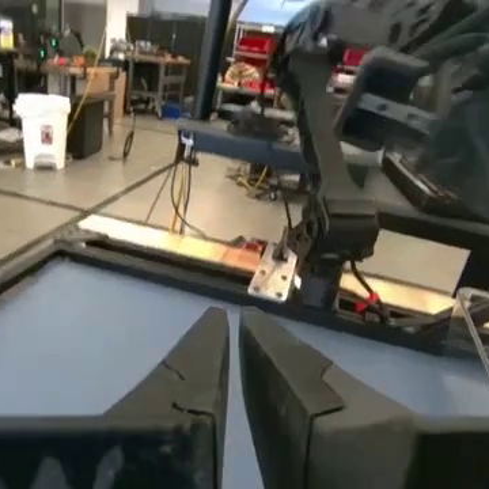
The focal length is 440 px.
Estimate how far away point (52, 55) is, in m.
4.42
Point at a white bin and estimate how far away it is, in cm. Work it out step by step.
Position in the image: (41, 109)
Opposite edges: (39, 166), (42, 95)
Size in the image = sqrt((42 - 39)**2 + (166 - 95)**2) = 71 px
True size ~ 61.3 cm
Distance from the camera = focal length * true size / size in the image = 440 * 61.3 / 71 = 379.9 cm
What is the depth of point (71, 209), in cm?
314.2
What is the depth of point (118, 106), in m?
5.50
